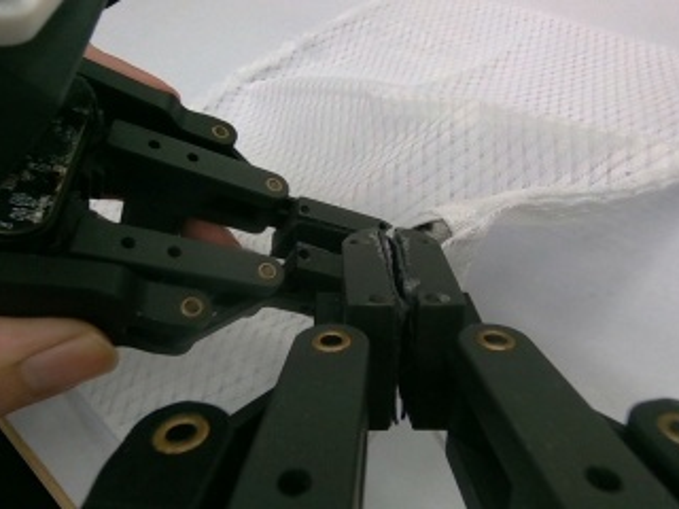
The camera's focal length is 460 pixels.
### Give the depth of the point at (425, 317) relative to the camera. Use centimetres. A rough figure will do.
Approx. 8 centimeters.

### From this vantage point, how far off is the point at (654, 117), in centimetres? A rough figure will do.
Approx. 24 centimeters.

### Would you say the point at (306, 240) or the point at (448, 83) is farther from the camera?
The point at (448, 83).

